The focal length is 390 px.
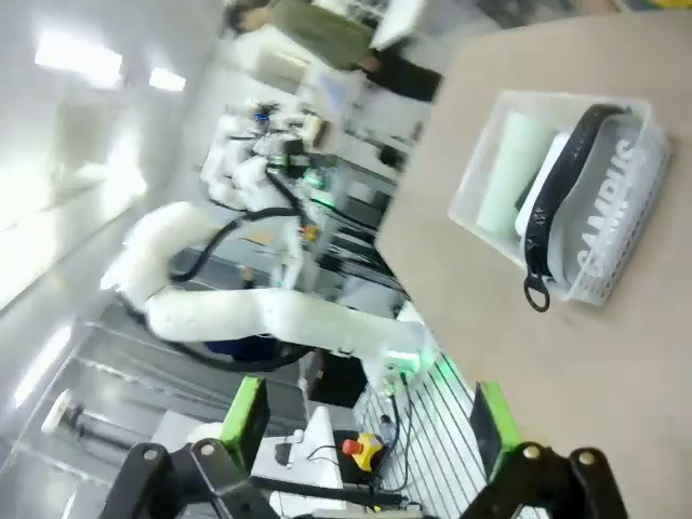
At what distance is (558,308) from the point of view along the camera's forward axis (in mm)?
416

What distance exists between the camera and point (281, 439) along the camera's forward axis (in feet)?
3.847

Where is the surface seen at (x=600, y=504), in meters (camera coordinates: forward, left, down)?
(0.071, -0.064, 0.060)

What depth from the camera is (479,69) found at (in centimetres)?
73.9

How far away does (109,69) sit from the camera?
2282 mm

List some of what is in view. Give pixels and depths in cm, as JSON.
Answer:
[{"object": "pouch", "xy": [568, 174], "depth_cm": 31.8}, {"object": "basket", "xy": [476, 162], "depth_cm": 54.7}]

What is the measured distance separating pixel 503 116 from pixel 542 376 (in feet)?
1.222

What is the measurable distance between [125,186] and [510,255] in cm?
402.1

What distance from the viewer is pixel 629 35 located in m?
0.357

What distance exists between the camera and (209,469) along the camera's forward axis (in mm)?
83

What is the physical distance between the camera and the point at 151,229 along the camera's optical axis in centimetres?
80.3

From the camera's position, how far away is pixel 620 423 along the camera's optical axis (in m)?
0.287

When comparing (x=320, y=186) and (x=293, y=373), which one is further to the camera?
(x=293, y=373)

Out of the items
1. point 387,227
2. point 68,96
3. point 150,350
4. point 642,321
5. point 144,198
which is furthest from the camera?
point 144,198

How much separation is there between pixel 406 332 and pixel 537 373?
0.514 m

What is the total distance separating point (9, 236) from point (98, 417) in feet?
5.403

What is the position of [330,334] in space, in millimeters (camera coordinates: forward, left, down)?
(841, 36, 144)
